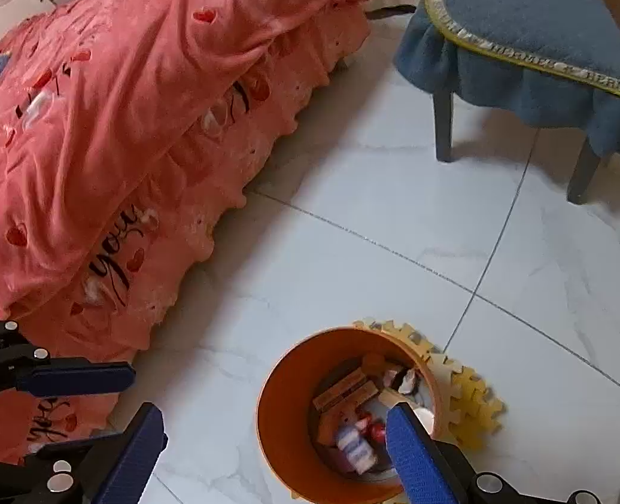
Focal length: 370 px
So how far away from us is the surface at (x=70, y=189) in this picture in centimeters?
52.2 centimetres.
So how far away from us is the pink cover near (x=128, y=148) in this picture in centimeters?
57.8 centimetres.
So how far away from us is the surface at (x=414, y=39) in this picture in centimeters?
56.8 centimetres.
So how far away from us is the surface at (x=97, y=101) in this picture in centimeters?
53.5 centimetres.
So how far away from us is the surface at (x=39, y=405) in this picture in centimeters?
57.5 centimetres.
So how far away from us is the surface at (x=152, y=483) in this picture in centimeters?
72.6 centimetres.
